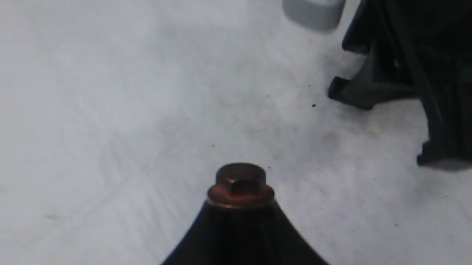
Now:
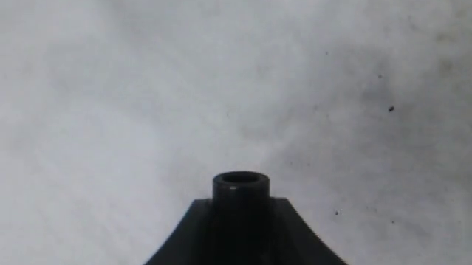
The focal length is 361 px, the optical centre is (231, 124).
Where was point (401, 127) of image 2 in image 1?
[321, 116]
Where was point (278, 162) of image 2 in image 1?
[238, 123]
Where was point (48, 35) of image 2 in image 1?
[111, 16]
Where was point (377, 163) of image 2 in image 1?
[302, 136]
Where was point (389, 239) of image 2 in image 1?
[303, 191]
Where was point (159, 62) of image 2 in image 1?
[177, 46]
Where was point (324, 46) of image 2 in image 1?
[281, 58]
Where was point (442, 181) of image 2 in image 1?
[343, 156]
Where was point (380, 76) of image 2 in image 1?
[311, 82]
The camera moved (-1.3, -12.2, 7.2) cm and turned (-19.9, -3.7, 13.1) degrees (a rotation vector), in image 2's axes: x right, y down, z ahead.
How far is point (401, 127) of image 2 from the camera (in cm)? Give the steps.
Match in image 1: (321, 116)
Lens distortion: small
With the camera's turn undone = (321, 116) rotated by (19.9, 3.7, -13.1) degrees = (335, -42)
Shift in y = -42 - 127 = -169 px
Pixels from centre = -42 - 124 = -166 px
Depth = (focal length · move down - pixels from centre · move ahead) / shift = (361 · (-12.2) - (-166) · 7.2) / (-169) = (-4404.2 - (-1195.2)) / (-169) = -3209 / (-169) = 19.0 cm
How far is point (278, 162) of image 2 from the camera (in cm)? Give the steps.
Match in image 1: (238, 123)
Lens distortion: small
With the camera's turn undone = (238, 123) rotated by (19.9, 3.7, -13.1) degrees = (247, -11)
Shift in y = -11 - 162 = -173 px
Pixels from centre = -11 - 124 = -135 px
Depth = (focal length · move down - pixels from centre · move ahead) / shift = (361 · (-12.2) - (-135) · 7.2) / (-173) = (-4404.2 - (-972)) / (-173) = -3432.2 / (-173) = 19.8 cm
